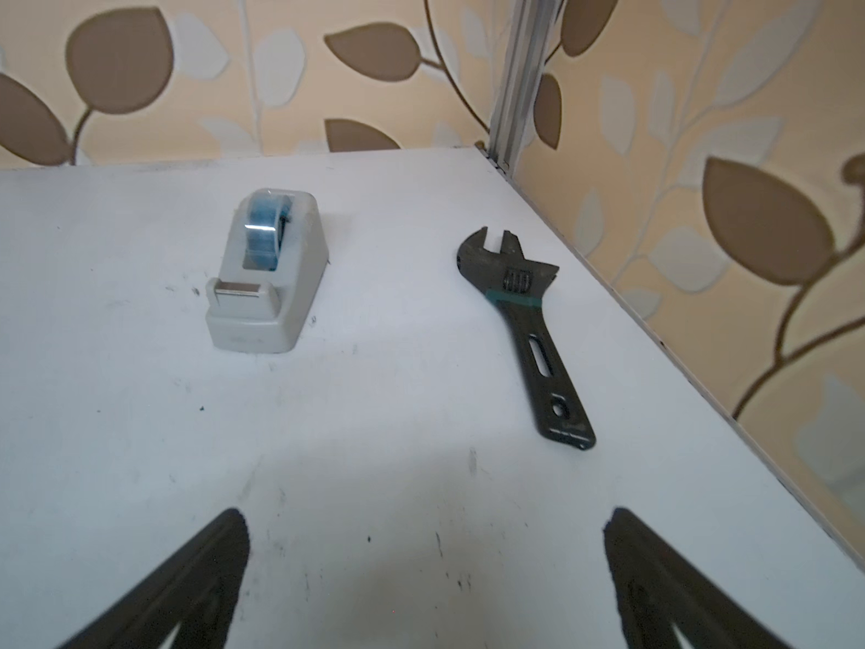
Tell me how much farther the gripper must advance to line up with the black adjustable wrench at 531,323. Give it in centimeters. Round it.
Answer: Estimated 19cm.
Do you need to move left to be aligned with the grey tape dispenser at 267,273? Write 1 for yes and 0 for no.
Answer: 1
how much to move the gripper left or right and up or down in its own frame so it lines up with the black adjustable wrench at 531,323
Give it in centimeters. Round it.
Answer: Shift 8cm to the right and 4cm down.
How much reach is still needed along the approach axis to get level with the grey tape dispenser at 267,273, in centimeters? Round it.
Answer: About 18cm along the axis.
